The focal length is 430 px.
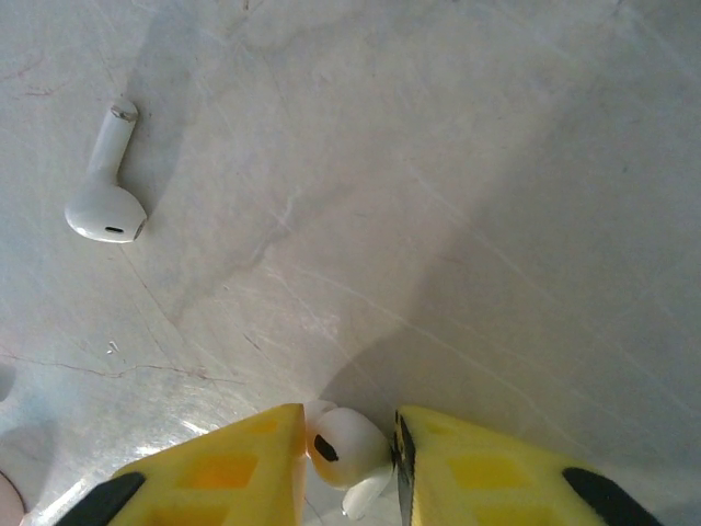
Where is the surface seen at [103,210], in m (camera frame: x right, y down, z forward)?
(-0.054, -0.012, 0.096)

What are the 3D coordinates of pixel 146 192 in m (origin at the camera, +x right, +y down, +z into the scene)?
(-0.047, -0.017, 0.102)

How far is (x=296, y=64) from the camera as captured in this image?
0.075 m

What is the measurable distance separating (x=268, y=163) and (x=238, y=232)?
0.70 inches

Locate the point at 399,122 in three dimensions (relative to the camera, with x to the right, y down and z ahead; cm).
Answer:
(0.9, -2.4, 7.1)

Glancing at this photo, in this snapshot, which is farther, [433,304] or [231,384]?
[231,384]

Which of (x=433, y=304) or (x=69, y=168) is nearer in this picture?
(x=433, y=304)

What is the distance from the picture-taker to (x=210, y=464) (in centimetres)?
7.0

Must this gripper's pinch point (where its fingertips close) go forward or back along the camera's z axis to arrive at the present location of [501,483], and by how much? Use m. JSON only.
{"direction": "back", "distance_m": 0.024}

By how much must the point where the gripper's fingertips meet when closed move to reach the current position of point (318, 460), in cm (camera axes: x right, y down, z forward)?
(-0.7, 0.7, -0.1)

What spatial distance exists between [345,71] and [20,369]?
168 millimetres

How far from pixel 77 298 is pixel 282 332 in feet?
0.242

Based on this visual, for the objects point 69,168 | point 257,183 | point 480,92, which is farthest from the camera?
point 69,168

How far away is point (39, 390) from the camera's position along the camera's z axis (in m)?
0.160

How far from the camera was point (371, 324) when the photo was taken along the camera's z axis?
8.7 centimetres

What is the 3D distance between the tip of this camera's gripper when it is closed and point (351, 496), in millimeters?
21

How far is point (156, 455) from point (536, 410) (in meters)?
0.066

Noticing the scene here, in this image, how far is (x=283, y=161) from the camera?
0.273 ft

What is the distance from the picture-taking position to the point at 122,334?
0.412 ft

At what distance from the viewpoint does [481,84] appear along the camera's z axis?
0.211 feet

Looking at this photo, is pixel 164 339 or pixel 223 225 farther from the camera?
pixel 164 339

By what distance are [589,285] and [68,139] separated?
12.0 cm

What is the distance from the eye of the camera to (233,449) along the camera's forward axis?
7.1 centimetres

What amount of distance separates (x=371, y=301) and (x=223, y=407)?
5.8 centimetres

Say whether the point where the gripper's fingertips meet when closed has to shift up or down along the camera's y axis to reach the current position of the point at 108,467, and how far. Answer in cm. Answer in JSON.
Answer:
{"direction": "down", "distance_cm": 4.0}

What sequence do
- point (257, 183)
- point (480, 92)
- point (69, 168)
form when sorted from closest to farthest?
1. point (480, 92)
2. point (257, 183)
3. point (69, 168)

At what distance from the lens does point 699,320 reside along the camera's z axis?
63 mm
